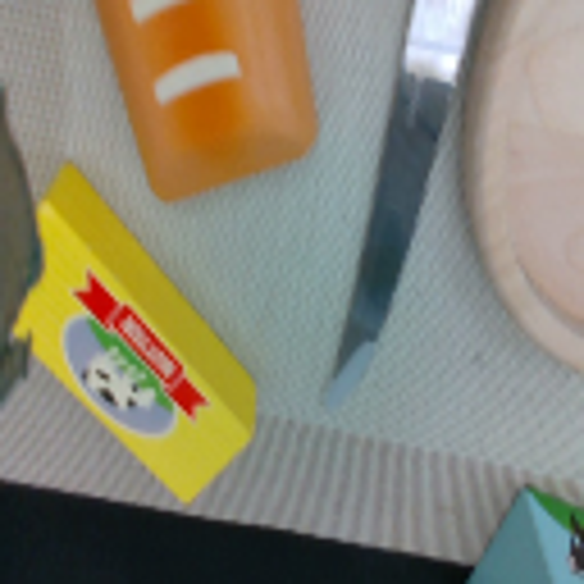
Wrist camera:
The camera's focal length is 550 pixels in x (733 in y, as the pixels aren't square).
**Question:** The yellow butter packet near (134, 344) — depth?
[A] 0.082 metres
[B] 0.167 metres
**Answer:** B

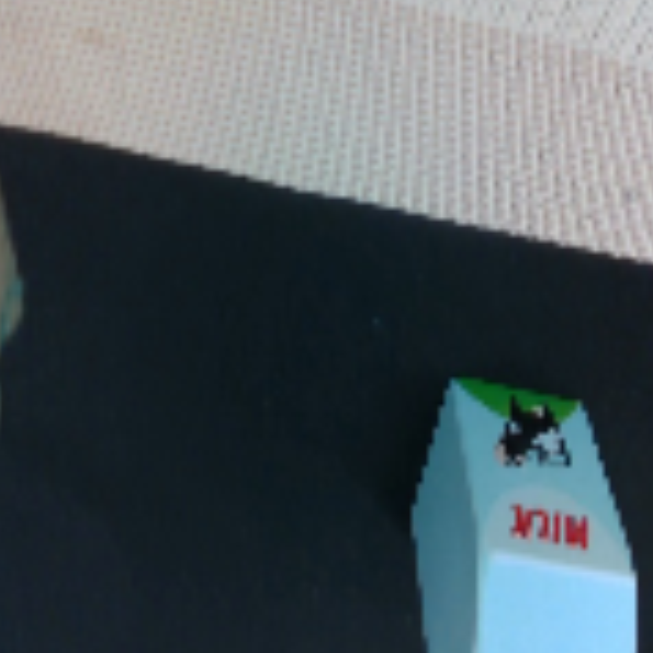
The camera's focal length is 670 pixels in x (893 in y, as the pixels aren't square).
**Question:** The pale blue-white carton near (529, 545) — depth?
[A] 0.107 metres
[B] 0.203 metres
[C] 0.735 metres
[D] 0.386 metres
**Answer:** B

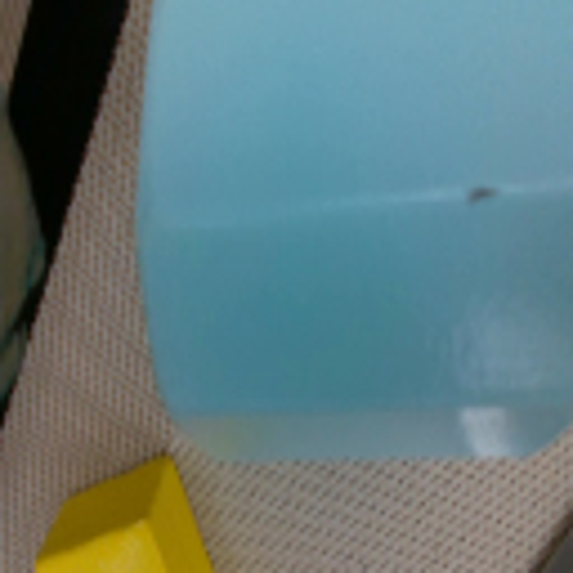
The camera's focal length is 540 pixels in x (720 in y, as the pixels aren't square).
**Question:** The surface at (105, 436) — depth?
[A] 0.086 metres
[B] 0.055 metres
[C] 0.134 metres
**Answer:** C

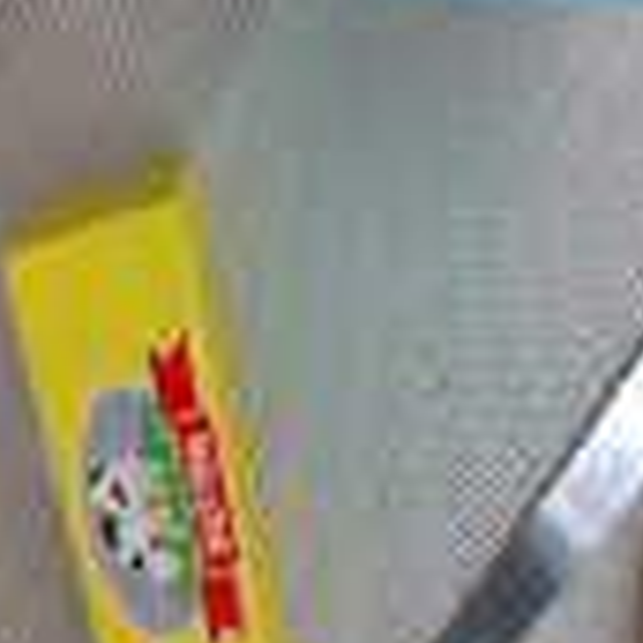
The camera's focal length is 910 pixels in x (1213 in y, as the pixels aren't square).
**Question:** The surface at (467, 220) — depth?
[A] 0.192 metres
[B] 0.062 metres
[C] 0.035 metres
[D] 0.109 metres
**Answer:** A

